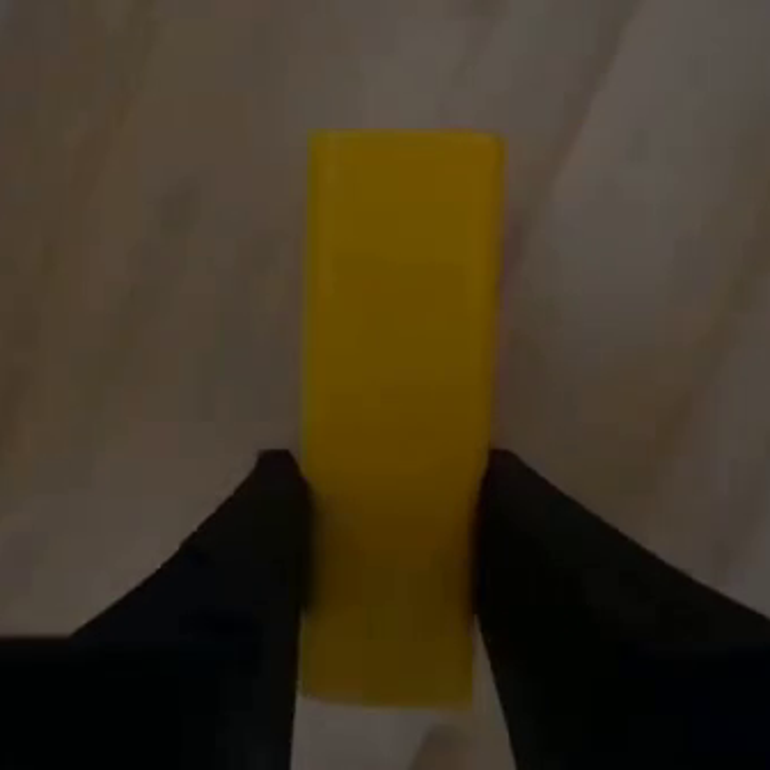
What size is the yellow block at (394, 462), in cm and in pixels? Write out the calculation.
Real span ≈ 7.1 cm
Edge pixels: (384, 704), (408, 134)
Apparent span = √((408 − 384)² + (704 − 134)²) = 571 px
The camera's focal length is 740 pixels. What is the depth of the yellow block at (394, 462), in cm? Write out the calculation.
Distance = focal length × real span ÷ apparent span = 740 × 7.1 ÷ 571 = 9.2 cm
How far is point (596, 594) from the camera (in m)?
0.07
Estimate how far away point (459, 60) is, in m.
0.11
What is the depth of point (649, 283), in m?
0.12
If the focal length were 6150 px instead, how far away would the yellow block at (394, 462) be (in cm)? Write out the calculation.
Distance = focal length × real span ÷ apparent span = 6150 × 7.1 ÷ 571 = 76.5 cm
